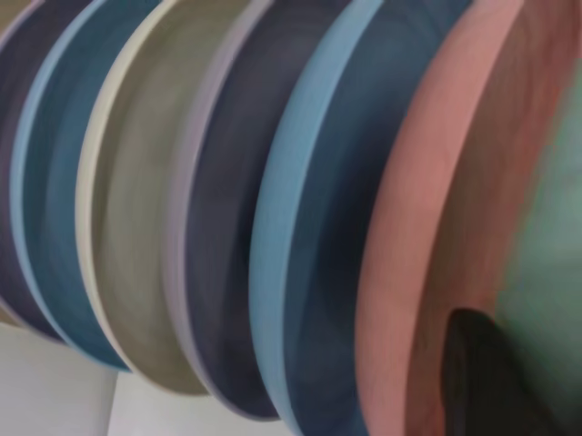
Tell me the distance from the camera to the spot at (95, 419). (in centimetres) The spot at (95, 419) has a depth from the camera of 46.4 centimetres.
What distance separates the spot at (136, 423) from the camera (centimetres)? The estimated depth of the spot at (136, 423) from the camera is 44.3 centimetres.
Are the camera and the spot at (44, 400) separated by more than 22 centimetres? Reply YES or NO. YES
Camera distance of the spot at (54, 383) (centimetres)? Looking through the camera, the spot at (54, 383) is about 46.7 centimetres away.
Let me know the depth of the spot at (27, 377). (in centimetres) Along the camera's viewing axis, the spot at (27, 377) is 46.9 centimetres out.
